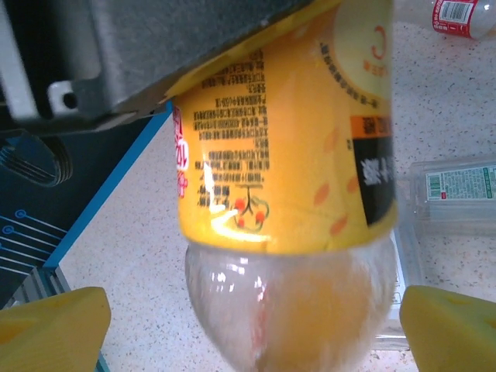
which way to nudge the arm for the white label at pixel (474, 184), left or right Right
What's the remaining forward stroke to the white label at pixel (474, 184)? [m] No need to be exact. Approximately 0.14 meters
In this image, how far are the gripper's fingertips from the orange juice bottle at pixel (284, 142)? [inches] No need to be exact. Approximately 2 inches
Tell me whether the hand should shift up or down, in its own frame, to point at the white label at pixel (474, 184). Down
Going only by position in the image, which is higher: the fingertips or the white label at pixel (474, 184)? The white label at pixel (474, 184)
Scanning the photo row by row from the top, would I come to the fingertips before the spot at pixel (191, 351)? Yes
